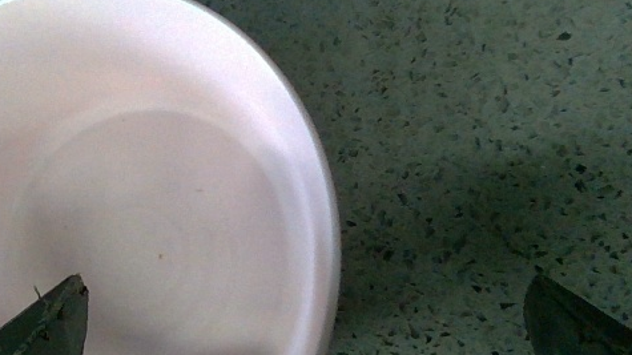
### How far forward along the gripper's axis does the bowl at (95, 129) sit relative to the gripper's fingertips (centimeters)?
6.5 centimetres.

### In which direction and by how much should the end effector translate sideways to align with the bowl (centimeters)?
5.7 centimetres to the left.

